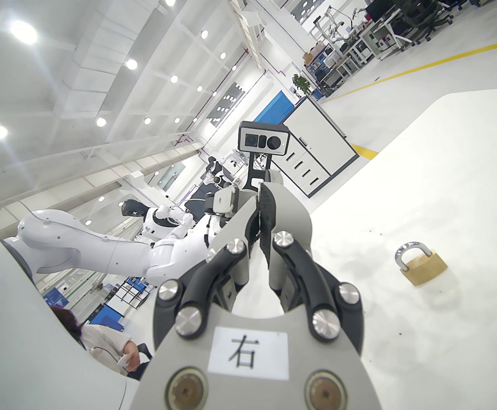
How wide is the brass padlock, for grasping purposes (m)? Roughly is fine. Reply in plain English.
Around 0.04 meters, I'd say.

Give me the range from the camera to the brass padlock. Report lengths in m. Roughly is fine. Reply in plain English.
It's about 0.21 meters away.

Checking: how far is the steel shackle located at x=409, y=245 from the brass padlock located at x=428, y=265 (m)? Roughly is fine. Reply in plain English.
Close to 0.03 meters.

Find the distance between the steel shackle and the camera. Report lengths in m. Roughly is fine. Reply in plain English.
0.21 meters, roughly.

